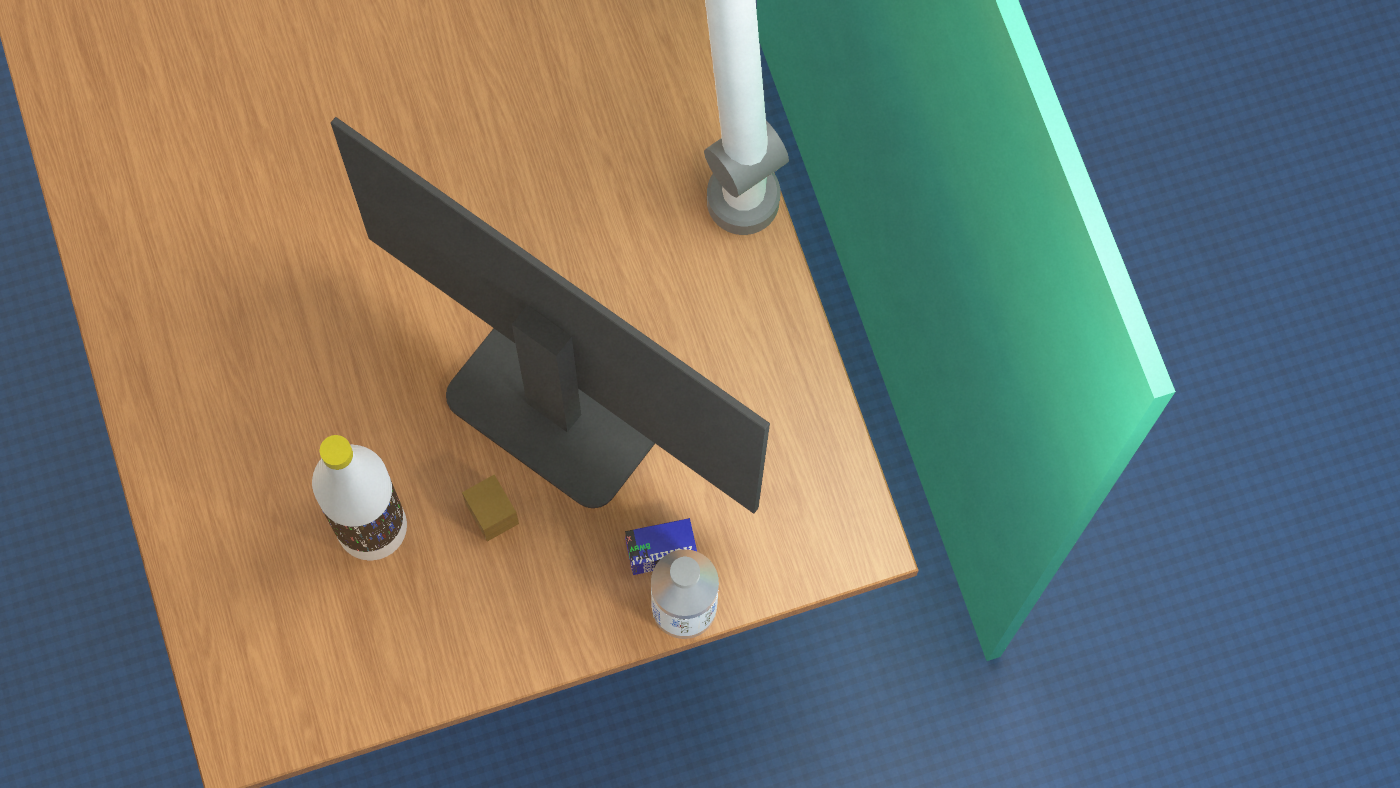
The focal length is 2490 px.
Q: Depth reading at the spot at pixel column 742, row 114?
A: 2.53 meters.
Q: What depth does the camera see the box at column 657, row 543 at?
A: 2.62 meters.
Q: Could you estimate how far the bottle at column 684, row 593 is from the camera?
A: 2.51 meters.
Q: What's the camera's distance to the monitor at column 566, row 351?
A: 2.46 meters.
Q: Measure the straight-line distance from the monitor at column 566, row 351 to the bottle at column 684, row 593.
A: 0.27 meters.
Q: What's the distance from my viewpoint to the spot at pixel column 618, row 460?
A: 2.69 meters.
